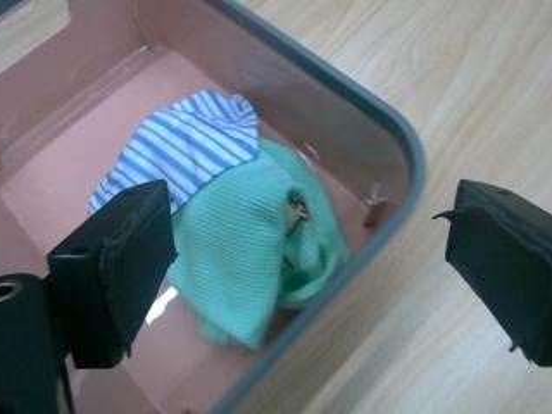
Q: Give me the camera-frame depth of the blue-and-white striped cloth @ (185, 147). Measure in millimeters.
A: 213 mm.
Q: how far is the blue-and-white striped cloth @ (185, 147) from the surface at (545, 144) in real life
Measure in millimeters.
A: 239 mm.
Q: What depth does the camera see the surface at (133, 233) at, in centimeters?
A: 8.2 cm.
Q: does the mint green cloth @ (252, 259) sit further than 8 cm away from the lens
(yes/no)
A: Yes.
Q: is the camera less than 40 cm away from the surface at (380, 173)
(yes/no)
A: Yes.
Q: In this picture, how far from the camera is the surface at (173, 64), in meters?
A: 0.311 m.
